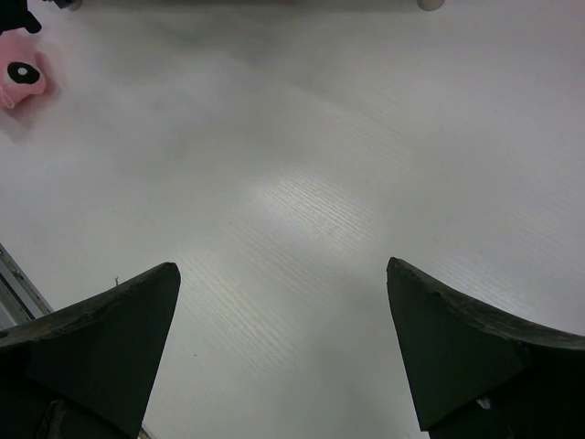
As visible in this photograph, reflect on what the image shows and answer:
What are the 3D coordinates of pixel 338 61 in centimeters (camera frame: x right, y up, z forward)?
(4.2, 15.2, 34.1)

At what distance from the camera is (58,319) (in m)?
0.09

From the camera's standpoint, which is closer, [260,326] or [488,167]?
[488,167]

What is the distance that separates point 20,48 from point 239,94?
295 mm

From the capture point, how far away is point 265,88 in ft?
1.18

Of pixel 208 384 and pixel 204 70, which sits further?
pixel 204 70

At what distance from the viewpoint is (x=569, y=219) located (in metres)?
0.26

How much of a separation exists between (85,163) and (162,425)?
0.29 m

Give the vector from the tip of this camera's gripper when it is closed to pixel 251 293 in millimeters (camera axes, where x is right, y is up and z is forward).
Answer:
(-32, -43, 168)

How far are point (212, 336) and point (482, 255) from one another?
23.2 cm

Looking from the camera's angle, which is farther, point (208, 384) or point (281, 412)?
point (208, 384)

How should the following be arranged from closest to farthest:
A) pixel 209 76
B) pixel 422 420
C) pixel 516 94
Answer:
1. pixel 422 420
2. pixel 516 94
3. pixel 209 76

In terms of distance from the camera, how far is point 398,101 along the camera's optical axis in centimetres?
31.5

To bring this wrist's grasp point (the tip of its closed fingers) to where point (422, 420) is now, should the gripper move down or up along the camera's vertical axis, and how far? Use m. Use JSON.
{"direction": "down", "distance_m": 0.041}

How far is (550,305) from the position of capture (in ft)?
0.82

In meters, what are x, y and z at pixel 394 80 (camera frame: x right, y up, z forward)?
(0.089, 0.126, 0.320)

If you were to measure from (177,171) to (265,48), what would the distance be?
0.511 feet

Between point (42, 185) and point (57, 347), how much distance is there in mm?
438

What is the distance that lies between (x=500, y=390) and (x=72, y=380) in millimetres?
87

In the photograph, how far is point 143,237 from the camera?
14.35 inches

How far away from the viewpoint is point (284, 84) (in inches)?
13.92

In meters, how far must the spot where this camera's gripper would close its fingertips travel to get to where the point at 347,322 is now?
0.16

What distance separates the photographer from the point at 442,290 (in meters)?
0.10

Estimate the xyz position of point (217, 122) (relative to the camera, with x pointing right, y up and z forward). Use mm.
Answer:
(-79, 102, 368)

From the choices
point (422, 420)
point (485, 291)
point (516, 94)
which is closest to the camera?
point (422, 420)

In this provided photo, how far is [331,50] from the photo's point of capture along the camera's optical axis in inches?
13.64

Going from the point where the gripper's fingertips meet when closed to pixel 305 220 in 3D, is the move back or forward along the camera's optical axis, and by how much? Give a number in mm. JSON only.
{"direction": "forward", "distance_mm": 168}
